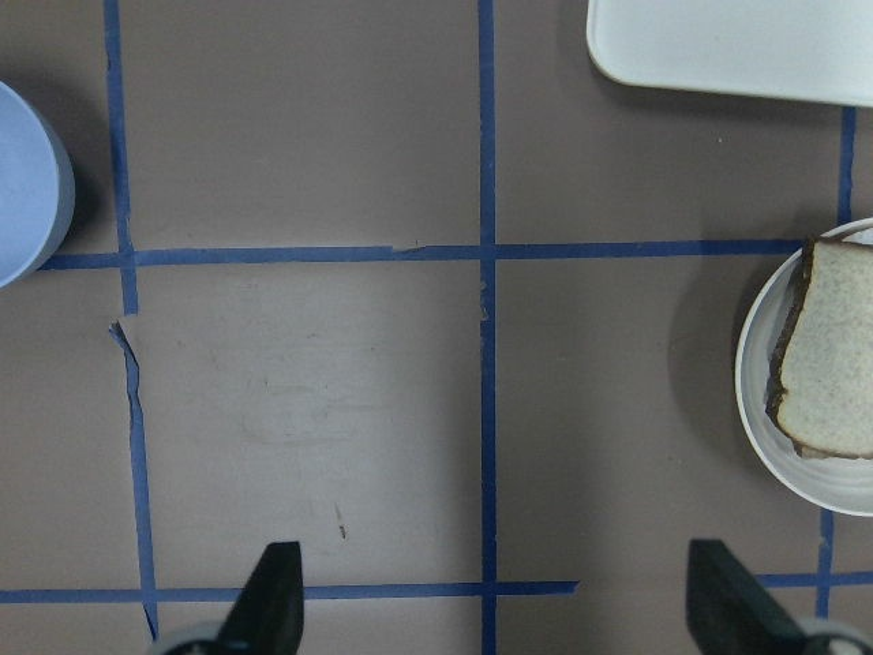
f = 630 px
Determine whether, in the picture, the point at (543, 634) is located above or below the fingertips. Below
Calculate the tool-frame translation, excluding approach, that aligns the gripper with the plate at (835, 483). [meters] Right: 0.263 m / down: 0.079 m
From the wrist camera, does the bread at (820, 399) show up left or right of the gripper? Right
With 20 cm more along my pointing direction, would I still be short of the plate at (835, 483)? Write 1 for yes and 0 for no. 1
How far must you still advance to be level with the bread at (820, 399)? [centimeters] 25.3 cm
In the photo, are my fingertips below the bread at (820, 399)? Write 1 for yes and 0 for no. 1
